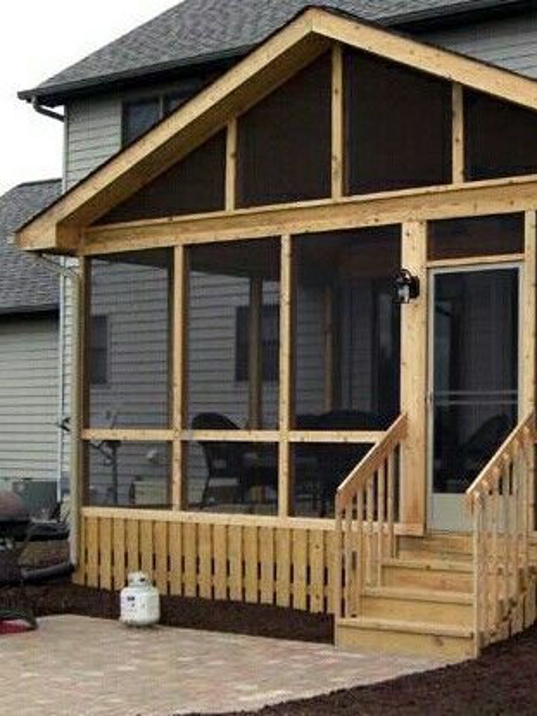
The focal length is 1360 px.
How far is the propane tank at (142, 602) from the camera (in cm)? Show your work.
Endpoints: (140, 571), (140, 626)
Physical span ≈ 39.9 cm
Span in pixels = 626 - 571 = 55 px
Depth = focal length * physical span / span in pixels = 1360 * 39.9 / 55 = 986.6 cm
